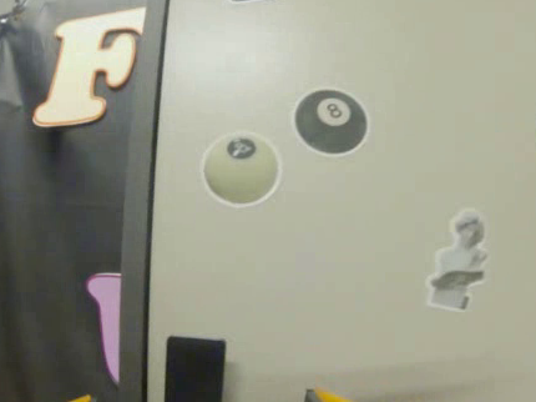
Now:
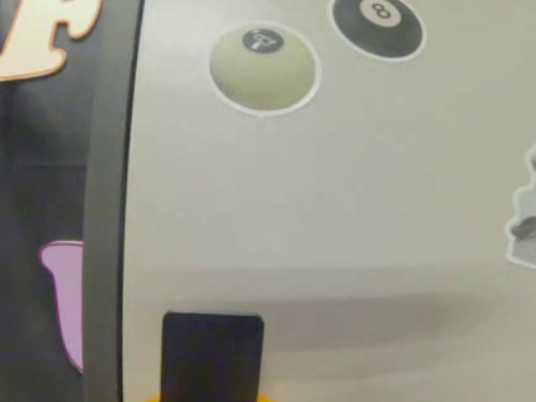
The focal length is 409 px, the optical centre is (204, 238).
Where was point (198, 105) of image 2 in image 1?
[195, 199]
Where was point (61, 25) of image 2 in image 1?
[100, 74]
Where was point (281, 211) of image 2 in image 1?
[248, 275]
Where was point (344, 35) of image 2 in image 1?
[302, 137]
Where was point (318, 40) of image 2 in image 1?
[282, 144]
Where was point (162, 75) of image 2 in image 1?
[168, 178]
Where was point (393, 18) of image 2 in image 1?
[343, 116]
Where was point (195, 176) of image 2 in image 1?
[190, 252]
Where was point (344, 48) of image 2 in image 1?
[301, 148]
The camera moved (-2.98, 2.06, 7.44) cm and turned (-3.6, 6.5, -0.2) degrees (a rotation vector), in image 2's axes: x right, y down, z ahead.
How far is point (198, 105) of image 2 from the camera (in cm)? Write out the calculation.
Match in image 1: (195, 199)
Lens distortion: too large to triangulate
Depth ≈ 15.1 cm
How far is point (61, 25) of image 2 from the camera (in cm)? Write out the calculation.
Match in image 1: (100, 74)
Lens distortion: too large to triangulate
Depth ≈ 66.5 cm
